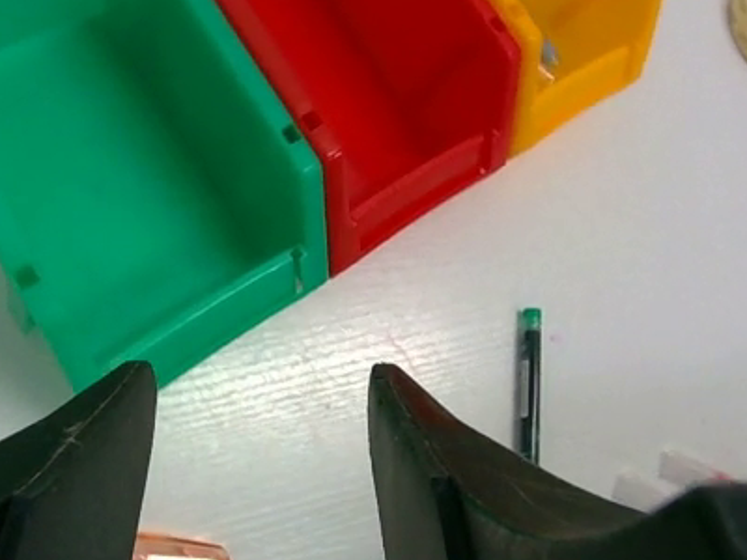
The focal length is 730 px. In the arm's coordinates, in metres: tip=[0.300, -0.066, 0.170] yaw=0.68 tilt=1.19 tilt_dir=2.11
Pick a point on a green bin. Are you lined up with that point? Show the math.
Green bin: at (114, 155)
Spot straight below the gripper: (138, 442)
Error right in the image ≈ -0.018 m
Error up in the image ≈ 0.128 m
Image right, in the arm's axes = (cos(yaw), sin(yaw)) = (cos(0.68), sin(0.68)) = (0.778, 0.629)
Image up, in the arm's axes = (-sin(yaw), cos(yaw)) = (-0.629, 0.778)
Move = error right * image right + error up * image up = -0.018 * (0.778, 0.629) + 0.128 * (-0.629, 0.778) = (-0.095, 0.088) m
Goal = tip + move = (0.300, -0.066) + (-0.095, 0.088) = (0.205, 0.022) m
Length of the move = sqrt((-0.095)^2 + 0.088^2) = 0.129 m
Lined up (within 0.02 m)? 0.129 >= 0.02, so no
